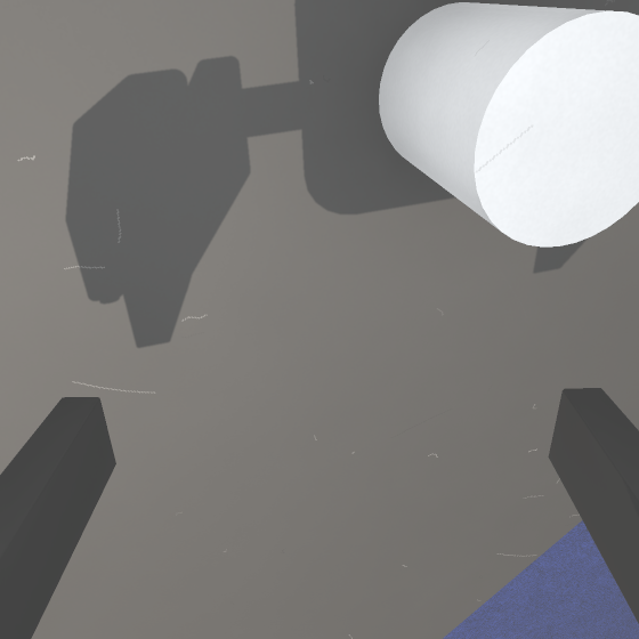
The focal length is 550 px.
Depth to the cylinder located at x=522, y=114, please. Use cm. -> 8.8
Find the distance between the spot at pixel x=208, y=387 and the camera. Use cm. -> 16.5
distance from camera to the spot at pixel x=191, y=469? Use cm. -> 18.0
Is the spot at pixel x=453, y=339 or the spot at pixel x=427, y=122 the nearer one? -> spot at pixel x=427, y=122
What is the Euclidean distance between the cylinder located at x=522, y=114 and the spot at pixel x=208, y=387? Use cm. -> 11.4
